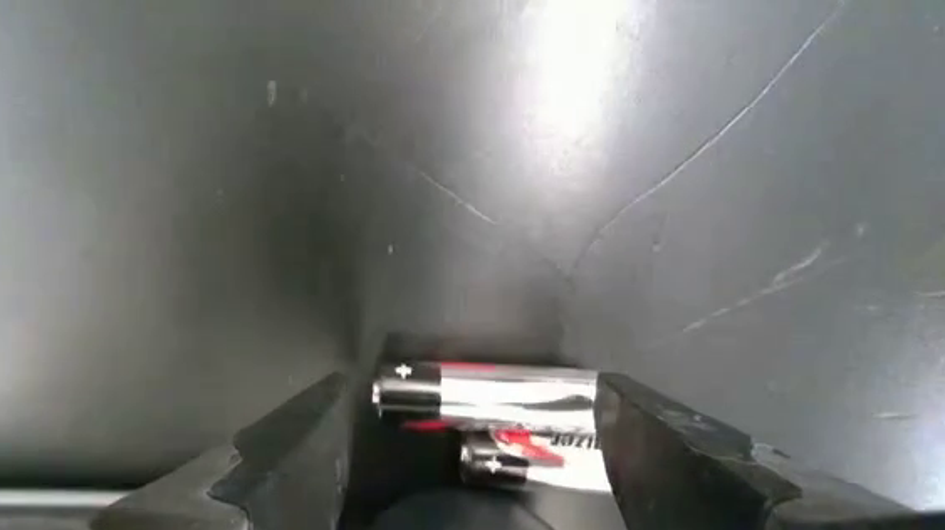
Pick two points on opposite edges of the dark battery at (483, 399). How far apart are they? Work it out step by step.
Actual size ≈ 1.5 cm
Endpoints: (483, 428), (484, 365)
Size in the image = √((484 − 483)² + (428 − 365)²) = 63 px
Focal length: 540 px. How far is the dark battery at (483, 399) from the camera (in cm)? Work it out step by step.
Depth = focal length × actual size / size in the image = 540 × 1.5 / 63 = 12.9 cm
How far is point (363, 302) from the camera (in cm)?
13.0
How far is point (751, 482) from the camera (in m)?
0.063
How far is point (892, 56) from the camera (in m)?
0.120
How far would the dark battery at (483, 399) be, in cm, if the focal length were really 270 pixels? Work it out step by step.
Depth = focal length × actual size / size in the image = 270 × 1.5 / 63 = 6.4 cm
